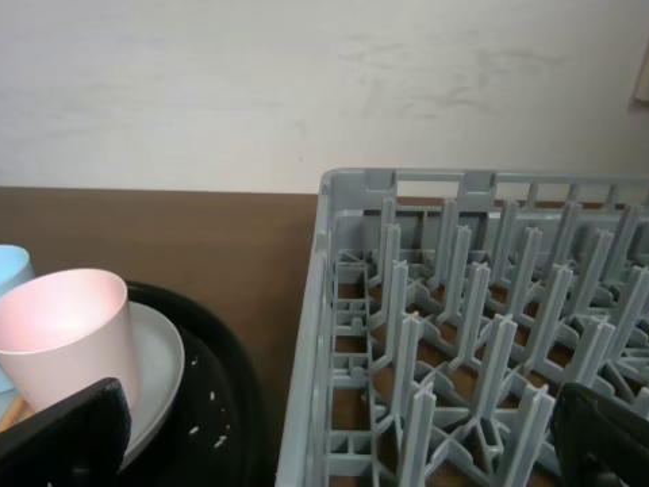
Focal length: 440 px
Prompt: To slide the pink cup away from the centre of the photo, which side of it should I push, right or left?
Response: Right

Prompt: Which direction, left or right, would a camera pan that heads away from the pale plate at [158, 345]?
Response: Right

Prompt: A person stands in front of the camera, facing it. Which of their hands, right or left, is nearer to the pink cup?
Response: Right

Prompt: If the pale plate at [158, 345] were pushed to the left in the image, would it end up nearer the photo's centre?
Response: No

